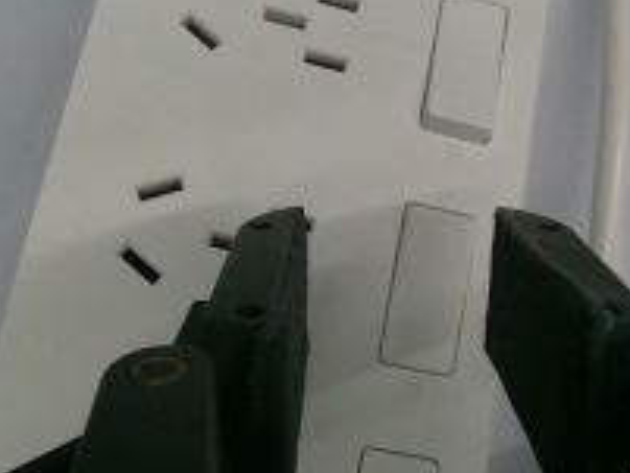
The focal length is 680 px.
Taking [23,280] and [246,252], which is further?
[23,280]

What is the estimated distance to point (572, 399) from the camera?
0.076 m

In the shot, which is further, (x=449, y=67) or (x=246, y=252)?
(x=449, y=67)

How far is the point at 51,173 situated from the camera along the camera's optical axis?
118mm

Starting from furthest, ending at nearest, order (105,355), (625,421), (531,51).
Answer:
(531,51) > (105,355) > (625,421)

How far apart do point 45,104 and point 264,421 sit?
9.8 cm

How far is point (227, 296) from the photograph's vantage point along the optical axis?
80 mm

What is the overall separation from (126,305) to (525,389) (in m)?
0.065

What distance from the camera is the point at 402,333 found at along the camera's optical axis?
0.119 meters

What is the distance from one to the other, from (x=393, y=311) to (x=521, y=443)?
4.9cm

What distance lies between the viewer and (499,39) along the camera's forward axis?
132 mm

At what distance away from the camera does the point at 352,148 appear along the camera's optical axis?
0.410ft

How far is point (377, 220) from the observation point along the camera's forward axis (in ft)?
0.403

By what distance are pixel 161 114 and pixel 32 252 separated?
32 millimetres

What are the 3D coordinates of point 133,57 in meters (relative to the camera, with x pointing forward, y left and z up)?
(0.124, 0.032, 0.032)

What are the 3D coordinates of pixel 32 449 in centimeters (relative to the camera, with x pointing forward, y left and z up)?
(10.9, 4.4, -3.4)

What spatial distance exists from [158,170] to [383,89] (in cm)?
4.4

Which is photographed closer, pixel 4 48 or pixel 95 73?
pixel 95 73

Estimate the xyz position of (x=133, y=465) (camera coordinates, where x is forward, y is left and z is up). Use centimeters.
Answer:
(5.9, 1.6, -2.0)

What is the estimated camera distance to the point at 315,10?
0.130 meters

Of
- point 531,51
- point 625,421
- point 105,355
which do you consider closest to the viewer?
point 625,421

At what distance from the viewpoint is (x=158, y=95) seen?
0.404 ft
